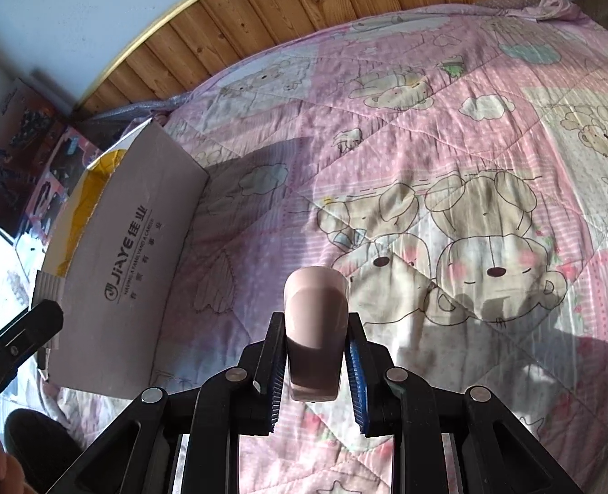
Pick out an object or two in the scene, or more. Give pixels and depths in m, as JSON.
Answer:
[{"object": "pink case", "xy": [315, 334], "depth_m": 0.098}]

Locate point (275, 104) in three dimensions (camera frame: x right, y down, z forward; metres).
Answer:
(-0.045, -0.217, 0.387)

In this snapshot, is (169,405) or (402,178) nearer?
(169,405)

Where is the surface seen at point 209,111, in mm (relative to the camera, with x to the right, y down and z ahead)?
(-192, -275, 497)

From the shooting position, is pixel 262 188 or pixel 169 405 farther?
pixel 262 188

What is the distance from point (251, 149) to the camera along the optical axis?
1.164 feet

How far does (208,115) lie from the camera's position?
0.485 metres

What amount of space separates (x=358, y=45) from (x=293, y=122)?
0.735 feet

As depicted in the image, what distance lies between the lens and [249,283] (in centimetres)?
24.9

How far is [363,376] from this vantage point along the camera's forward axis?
7.9cm

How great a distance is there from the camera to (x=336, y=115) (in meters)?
0.310

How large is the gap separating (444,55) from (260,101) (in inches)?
11.88

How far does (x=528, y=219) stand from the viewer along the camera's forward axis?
162 mm

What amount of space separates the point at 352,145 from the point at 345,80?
0.484 feet

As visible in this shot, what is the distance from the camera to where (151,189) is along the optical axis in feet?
0.904

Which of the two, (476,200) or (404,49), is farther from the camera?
(404,49)

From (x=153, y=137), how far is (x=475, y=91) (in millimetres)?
379

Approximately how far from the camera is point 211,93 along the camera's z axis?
54.5cm
